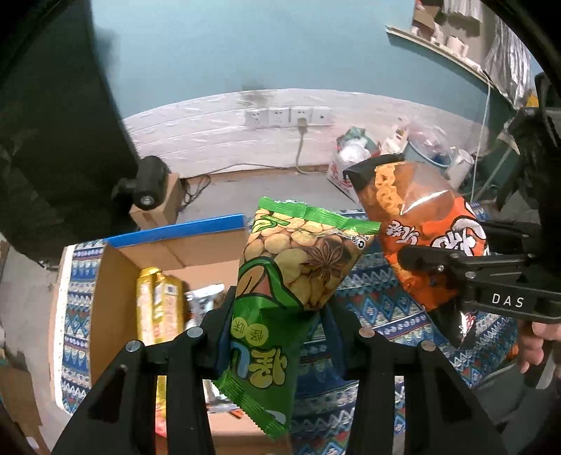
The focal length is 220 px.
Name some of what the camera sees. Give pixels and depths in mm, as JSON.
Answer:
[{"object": "silver packet", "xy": [203, 301], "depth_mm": 233}, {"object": "cardboard box", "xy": [116, 315], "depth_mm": 232}, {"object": "cloth", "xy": [386, 305], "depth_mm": 313}, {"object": "gold packet", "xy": [158, 305], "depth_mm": 258}, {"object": "green snack bag", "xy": [284, 280], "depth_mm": 93}]

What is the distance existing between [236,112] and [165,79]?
0.311 metres

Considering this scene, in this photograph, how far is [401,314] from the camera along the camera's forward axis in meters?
0.305

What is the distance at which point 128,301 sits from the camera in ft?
0.893

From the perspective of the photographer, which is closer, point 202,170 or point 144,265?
point 144,265

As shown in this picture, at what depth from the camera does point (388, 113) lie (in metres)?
0.737

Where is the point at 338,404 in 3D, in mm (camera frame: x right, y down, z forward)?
(80, 227, 216)

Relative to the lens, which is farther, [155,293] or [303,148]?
[303,148]

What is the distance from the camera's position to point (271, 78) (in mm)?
610

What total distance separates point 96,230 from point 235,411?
0.707 meters

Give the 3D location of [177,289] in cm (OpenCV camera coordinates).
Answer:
(-15.0, 7.9, 28.4)

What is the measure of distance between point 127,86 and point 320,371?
3.225 ft

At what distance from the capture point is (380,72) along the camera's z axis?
57.9cm

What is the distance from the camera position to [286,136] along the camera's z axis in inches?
32.60

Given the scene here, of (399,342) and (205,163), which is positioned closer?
(399,342)

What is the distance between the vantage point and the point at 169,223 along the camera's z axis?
795 mm

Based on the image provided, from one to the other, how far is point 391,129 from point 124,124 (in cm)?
114.9

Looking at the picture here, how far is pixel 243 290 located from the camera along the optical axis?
0.093 metres
